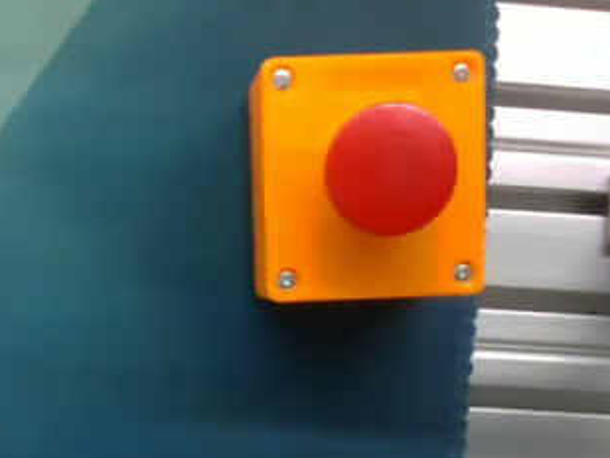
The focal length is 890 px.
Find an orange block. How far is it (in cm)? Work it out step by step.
Position in the image: (368, 121)
Edges: (366, 56), (374, 297)
Size in pixels = sqrt((374 - 366)^2 + (297 - 56)^2) = 241 px
Physical size: about 7.7 cm
Depth = focal length * physical size / size in pixels = 890 * 7.7 / 241 = 28.4 cm
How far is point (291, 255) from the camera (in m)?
0.290
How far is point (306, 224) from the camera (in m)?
0.289
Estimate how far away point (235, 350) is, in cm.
35.5
